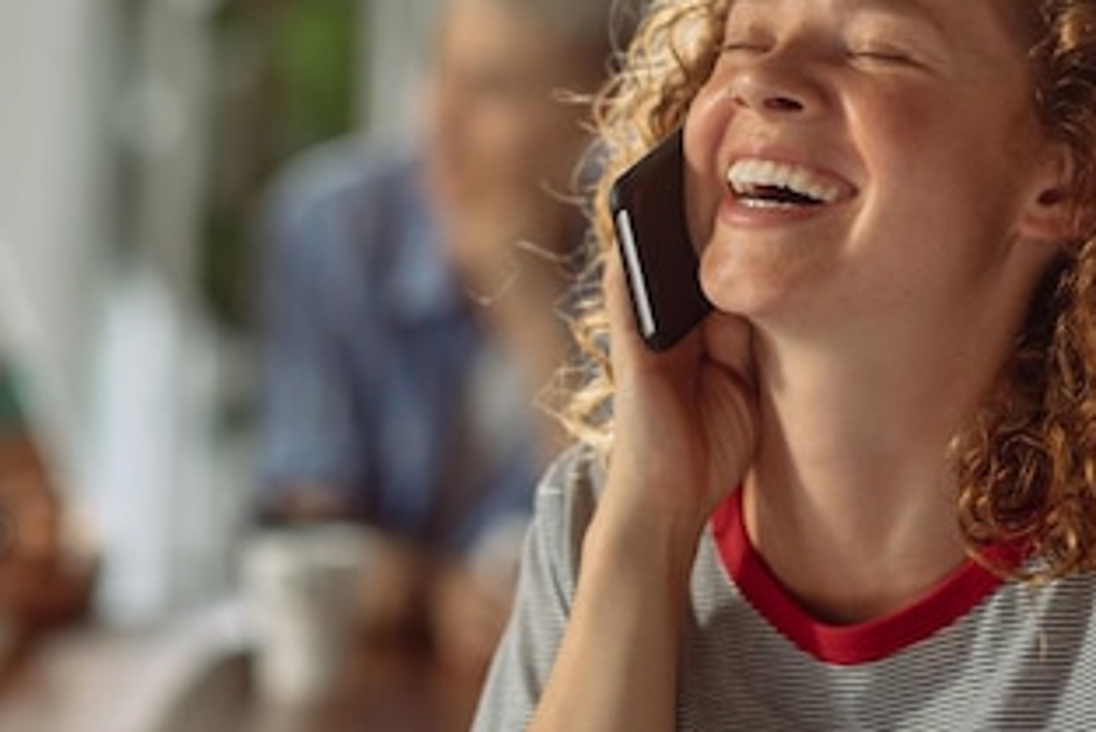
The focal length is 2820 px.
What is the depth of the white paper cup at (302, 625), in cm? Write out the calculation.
Edges: (309, 526), (309, 705)
Physical size ≈ 15.4 cm
Size in the image = 705 - 526 = 179 px
Depth = focal length × physical size / size in the image = 2820 × 15.4 / 179 = 242.6 cm
